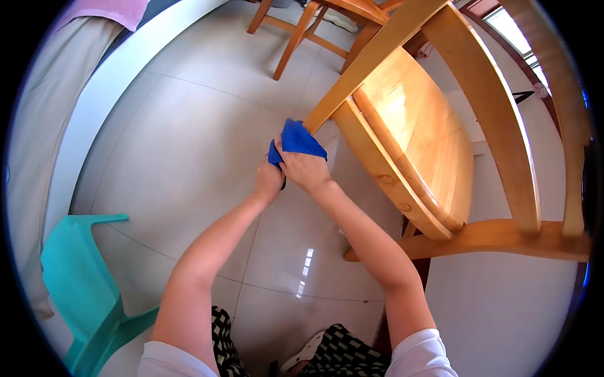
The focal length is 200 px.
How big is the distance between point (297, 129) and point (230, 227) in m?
0.208

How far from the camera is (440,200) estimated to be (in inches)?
11.07

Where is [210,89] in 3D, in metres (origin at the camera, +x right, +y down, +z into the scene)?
(-0.348, -0.381, 0.606)

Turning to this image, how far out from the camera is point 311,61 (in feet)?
2.622

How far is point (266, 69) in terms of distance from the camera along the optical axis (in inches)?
28.67

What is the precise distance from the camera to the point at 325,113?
0.927ft

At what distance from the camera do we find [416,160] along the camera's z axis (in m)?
0.274

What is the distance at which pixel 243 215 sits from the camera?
1.182 feet

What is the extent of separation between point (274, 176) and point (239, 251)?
276 millimetres

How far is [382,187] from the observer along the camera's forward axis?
12.28 inches

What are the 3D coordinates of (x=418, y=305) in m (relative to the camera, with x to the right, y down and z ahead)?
(0.177, 0.178, 0.219)

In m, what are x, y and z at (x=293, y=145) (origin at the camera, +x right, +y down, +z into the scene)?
(-0.016, -0.077, 0.336)

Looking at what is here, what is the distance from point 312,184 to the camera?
35.7 cm

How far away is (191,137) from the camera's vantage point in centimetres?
54.7
